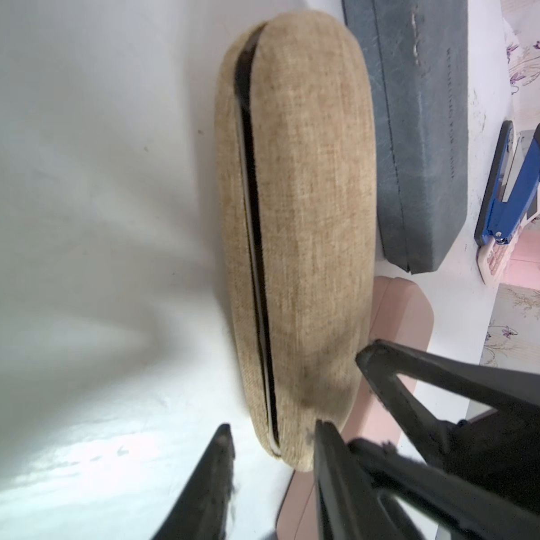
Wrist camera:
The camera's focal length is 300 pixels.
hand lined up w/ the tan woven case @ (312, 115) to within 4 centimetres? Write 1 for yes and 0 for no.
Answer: 0
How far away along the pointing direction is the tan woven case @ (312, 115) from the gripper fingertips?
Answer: 23 millimetres
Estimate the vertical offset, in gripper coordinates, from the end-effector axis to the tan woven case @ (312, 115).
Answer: up: 85 millimetres
